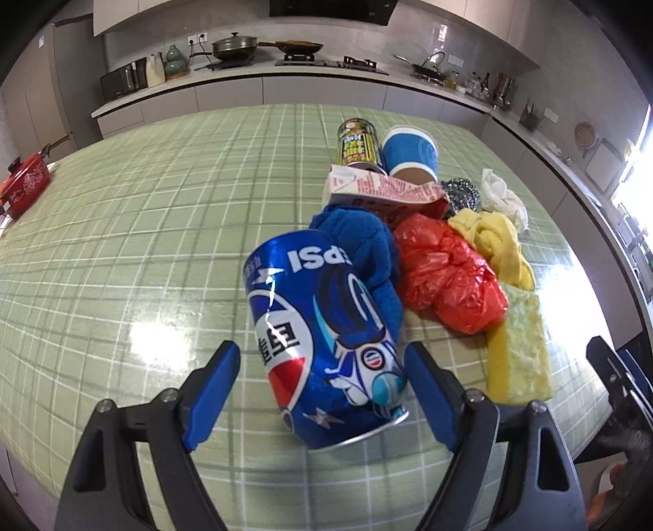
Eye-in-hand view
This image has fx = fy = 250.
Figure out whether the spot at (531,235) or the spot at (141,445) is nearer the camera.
spot at (141,445)
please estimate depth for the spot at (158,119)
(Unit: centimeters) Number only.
114.7
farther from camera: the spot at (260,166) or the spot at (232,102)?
spot at (232,102)
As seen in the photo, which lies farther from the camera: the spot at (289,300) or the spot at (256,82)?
spot at (256,82)
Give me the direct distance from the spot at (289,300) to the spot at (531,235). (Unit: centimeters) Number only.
35.4
